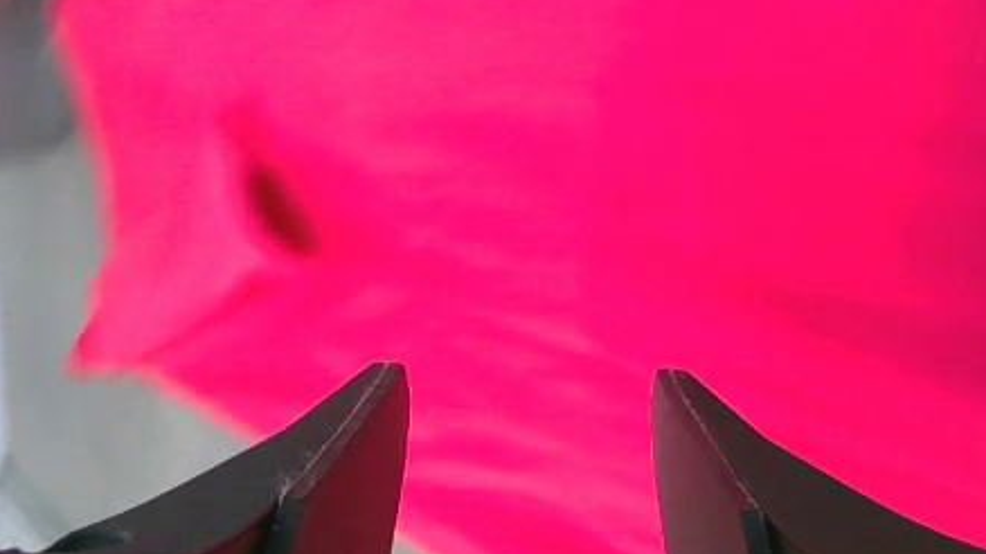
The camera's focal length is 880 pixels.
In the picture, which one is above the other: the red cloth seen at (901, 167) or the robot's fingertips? The red cloth seen at (901, 167).
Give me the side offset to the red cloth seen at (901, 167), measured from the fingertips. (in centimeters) Right: 7.5 centimeters.
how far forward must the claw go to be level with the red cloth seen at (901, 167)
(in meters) 0.049 meters.
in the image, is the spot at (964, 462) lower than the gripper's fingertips Yes.
